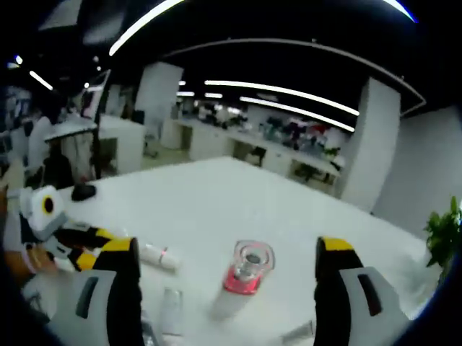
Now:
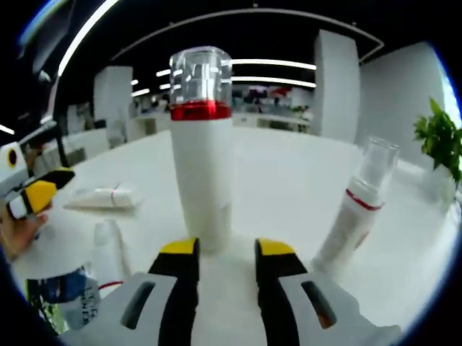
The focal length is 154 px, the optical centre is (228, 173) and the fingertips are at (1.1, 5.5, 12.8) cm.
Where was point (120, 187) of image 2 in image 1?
[169, 251]
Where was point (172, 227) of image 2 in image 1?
[204, 297]
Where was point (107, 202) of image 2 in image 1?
[154, 260]
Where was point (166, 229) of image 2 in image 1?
[199, 298]
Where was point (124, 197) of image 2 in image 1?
[172, 262]
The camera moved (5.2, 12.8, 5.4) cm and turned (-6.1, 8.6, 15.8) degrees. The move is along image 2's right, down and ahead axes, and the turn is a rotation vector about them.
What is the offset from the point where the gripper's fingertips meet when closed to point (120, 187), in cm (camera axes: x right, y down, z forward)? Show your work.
In image 1: (169, 251)
Lens distortion: too large to triangulate
Depth by eye ≈ 18.7 cm
Right of the camera ≈ -16.0 cm
Down from the camera ≈ 2.1 cm
Offset = (right, down, depth) - fingertips = (-16.0, 2.1, 18.7) - (1.1, 5.5, 12.8) = (-17.1, -3.4, 5.9) cm
Would the fingertips close on that exact spot? no
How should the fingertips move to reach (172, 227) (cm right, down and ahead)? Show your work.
In image 1: (204, 297)
Lens distortion: too large to triangulate
Depth by eye ≈ 16.3 cm
Right of the camera ≈ -6.5 cm
Down from the camera ≈ 6.3 cm
Offset = (right, down, depth) - fingertips = (-6.5, 6.3, 16.3) - (1.1, 5.5, 12.8) = (-7.6, 0.8, 3.5) cm
Would the fingertips close on that exact spot? no
